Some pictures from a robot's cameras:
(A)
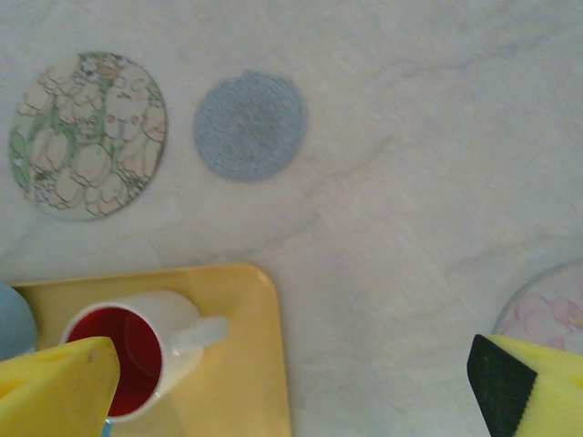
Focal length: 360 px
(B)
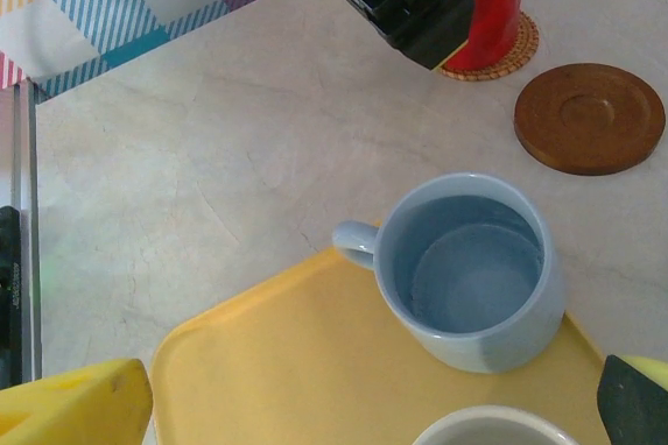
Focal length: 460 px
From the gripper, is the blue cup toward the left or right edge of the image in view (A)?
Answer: left
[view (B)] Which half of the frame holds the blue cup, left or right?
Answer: right
